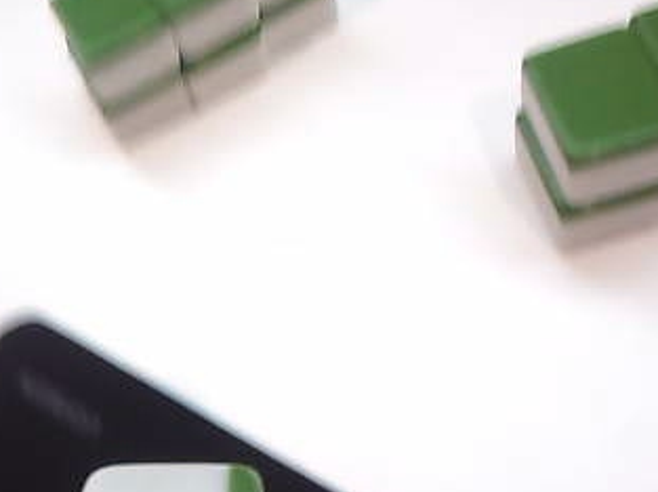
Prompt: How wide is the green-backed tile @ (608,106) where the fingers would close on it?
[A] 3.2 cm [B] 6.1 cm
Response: [A] 3.2 cm

